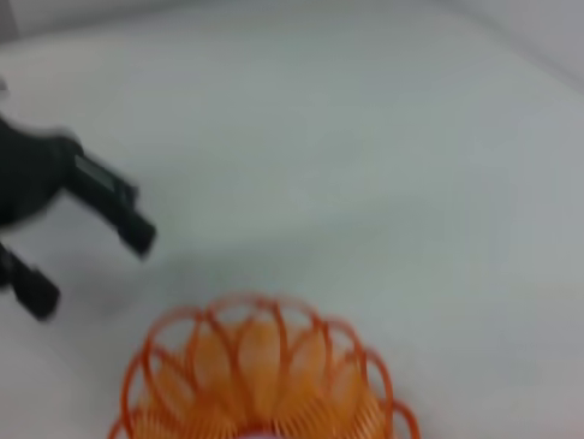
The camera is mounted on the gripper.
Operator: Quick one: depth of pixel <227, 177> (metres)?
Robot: approx. 0.519 m
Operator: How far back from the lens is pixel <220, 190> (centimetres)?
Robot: approx. 50.8 cm
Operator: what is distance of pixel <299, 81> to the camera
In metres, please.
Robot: approx. 0.621 m
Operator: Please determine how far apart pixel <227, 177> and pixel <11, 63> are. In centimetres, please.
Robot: approx. 30.6 cm
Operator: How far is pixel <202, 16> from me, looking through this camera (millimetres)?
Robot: approx. 748 mm
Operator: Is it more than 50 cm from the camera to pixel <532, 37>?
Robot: yes
